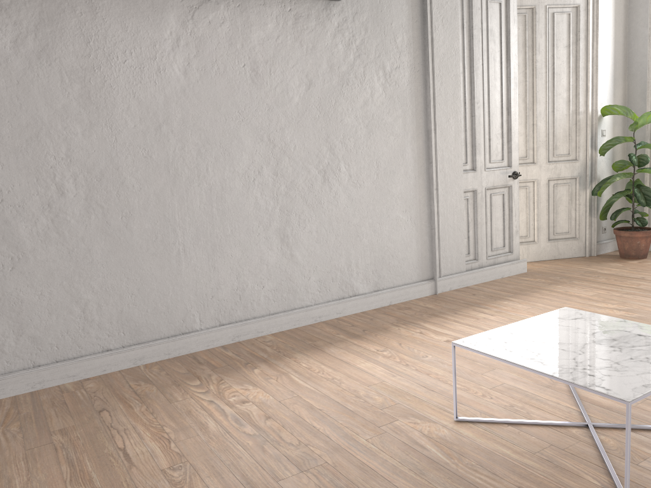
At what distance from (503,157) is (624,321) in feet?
9.84

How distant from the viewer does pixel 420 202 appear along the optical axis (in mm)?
4930

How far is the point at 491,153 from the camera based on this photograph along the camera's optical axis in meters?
5.37

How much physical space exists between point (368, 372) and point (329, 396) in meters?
0.40

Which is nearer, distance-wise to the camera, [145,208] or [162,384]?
[162,384]

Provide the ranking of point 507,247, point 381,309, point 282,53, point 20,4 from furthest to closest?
point 507,247, point 381,309, point 282,53, point 20,4

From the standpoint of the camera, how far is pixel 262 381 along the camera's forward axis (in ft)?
10.9

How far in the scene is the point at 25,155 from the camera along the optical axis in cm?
330

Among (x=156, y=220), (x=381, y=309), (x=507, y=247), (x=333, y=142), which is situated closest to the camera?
(x=156, y=220)

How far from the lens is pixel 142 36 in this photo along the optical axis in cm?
357

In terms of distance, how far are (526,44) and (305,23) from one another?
2.83 metres

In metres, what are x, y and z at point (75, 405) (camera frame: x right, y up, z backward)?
(-1.41, -0.88, -3.17)

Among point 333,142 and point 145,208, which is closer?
point 145,208

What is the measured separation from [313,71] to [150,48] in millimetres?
1214

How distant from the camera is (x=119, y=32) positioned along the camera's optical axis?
350 centimetres

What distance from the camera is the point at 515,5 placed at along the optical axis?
5324 millimetres

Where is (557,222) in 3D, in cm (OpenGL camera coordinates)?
(256, 29, -620)

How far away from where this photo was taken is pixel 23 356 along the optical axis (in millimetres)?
3400

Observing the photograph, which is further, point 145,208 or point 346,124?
point 346,124

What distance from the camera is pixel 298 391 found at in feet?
10.4

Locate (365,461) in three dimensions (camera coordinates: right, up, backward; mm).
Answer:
(168, -903, -2391)

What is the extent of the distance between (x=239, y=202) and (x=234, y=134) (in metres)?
0.48

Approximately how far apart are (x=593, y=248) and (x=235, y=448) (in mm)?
5117
